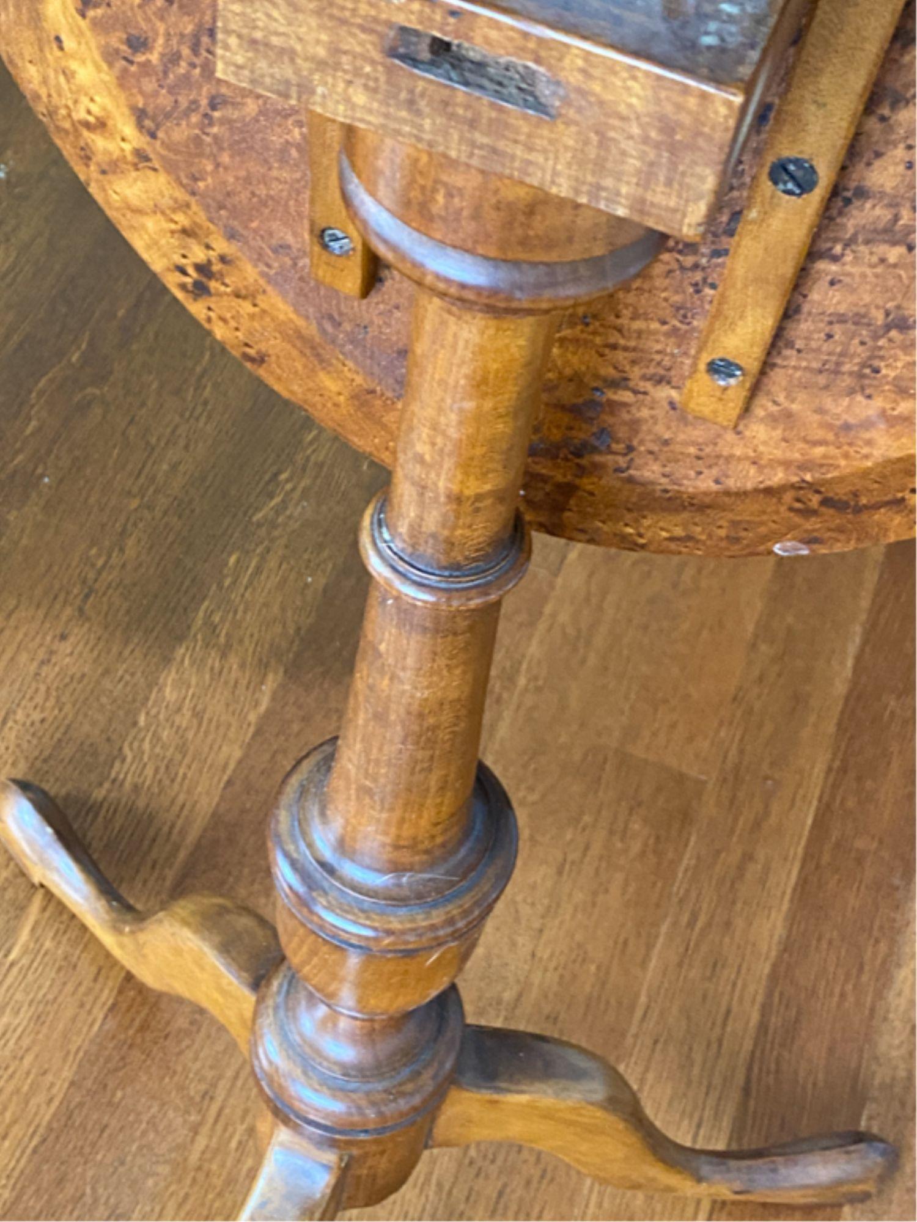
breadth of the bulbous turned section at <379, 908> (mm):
105
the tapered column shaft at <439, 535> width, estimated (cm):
5
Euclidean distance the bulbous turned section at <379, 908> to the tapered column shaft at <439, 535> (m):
0.23
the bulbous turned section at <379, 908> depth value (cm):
109
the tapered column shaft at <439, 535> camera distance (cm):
94
